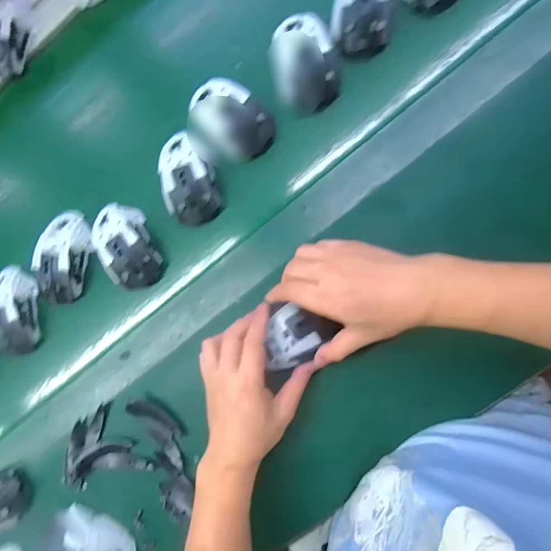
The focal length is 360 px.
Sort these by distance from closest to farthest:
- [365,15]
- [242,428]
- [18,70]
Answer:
1. [242,428]
2. [365,15]
3. [18,70]

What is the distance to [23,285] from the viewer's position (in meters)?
0.473

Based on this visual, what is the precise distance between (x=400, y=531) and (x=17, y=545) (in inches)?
18.45

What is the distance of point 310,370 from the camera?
1.258 feet

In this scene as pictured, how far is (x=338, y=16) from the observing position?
0.407 m

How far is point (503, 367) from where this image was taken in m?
0.366

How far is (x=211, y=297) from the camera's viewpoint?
1.416 feet

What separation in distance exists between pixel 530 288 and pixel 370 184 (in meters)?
0.187

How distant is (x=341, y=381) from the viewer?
1.302 feet

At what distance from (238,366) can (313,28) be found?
37.9cm

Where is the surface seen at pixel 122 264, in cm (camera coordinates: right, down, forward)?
(-18.2, -1.3, 43.0)

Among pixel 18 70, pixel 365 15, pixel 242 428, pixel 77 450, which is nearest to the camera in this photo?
pixel 242 428

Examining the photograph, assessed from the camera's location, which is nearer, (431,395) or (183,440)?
(431,395)

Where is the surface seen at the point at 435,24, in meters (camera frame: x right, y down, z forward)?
(0.190, -0.298, 0.431)

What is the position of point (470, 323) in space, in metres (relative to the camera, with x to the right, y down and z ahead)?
(0.162, 0.040, 0.301)

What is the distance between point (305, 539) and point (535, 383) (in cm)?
37.2

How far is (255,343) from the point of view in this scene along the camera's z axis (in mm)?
367

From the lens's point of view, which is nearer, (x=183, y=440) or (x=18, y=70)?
(x=183, y=440)

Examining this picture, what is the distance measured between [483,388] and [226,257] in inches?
12.25

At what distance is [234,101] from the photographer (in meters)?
0.413

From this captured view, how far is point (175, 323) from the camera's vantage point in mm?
432

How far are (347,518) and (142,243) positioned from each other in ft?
1.219
